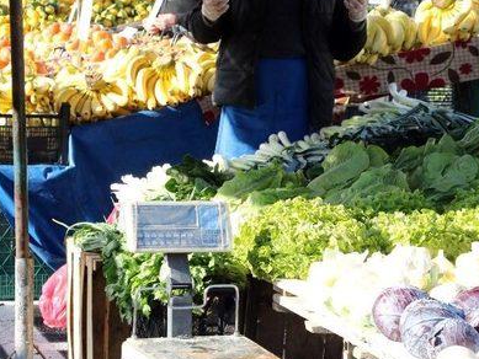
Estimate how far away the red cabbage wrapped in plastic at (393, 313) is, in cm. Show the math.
Edges: (413, 287), (383, 335)
Real size ≈ 15.0 cm
Size in pixels = √((413 - 383)² + (335 - 287)²) = 57 px
Focal length ≈ 1440 px
Depth = focal length · real size / size in pixels = 1440 · 15.0 / 57 = 378.9 cm
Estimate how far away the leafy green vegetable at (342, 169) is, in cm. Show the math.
Edges: (312, 192), (365, 146)
Real size ≈ 27.7 cm
Size in pixels = √((365 - 312)² + (192 - 146)²) = 70 px
Depth = focal length · real size / size in pixels = 1440 · 27.7 / 70 = 569.8 cm
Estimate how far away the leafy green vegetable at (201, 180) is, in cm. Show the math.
Edges: (166, 176), (230, 176)
Real size ≈ 24.4 cm
Size in pixels = 230 - 166 = 64 px
Depth = focal length · real size / size in pixels = 1440 · 24.4 / 64 = 549.0 cm
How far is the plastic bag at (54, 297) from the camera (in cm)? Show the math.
Edges: (63, 265), (61, 330)
Real size ≈ 27.9 cm
Size in pixels = √((63 - 61)² + (330 - 265)²) = 65 px
Depth = focal length · real size / size in pixels = 1440 · 27.9 / 65 = 618.1 cm
